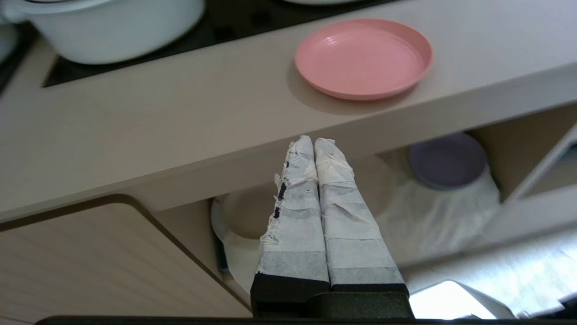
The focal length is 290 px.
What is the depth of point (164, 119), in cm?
43.6
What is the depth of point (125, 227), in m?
0.44
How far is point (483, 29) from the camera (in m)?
0.47
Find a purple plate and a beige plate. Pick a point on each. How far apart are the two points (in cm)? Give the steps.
Purple plate: at (446, 159), depth ≈ 80.6 cm
Beige plate: at (246, 211), depth ≈ 80.1 cm
Gap across the image ≈ 57.1 cm
Depth gap = 80.6 - 80.1 = 0.5 cm
Distance = sqrt(gap across the image^2 + depth gap^2) = sqrt(57.1^2 + 0.5^2) = 57.1 cm
